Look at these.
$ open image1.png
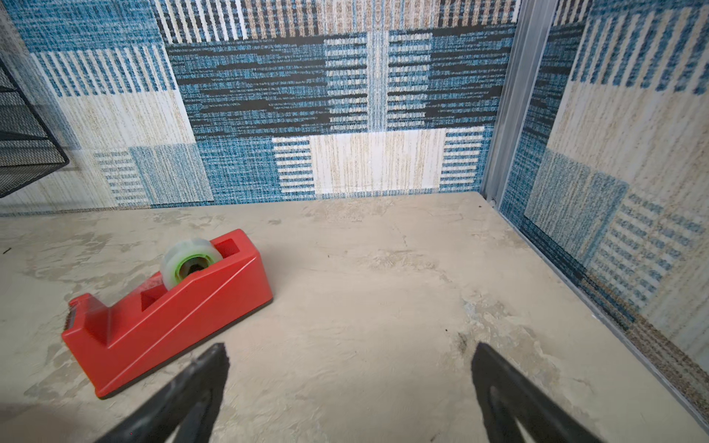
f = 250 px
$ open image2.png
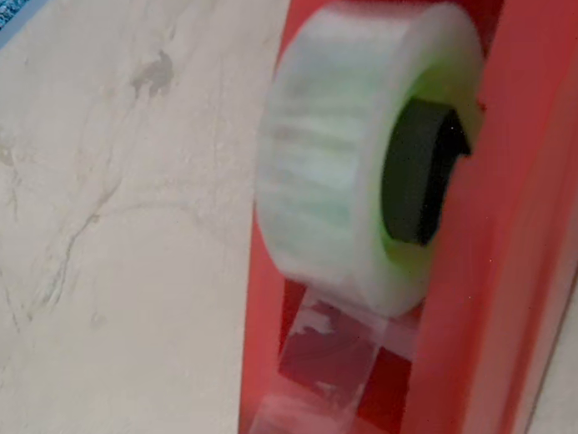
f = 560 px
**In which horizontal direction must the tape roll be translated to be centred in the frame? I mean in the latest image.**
left

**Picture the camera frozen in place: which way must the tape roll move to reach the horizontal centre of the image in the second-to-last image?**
right

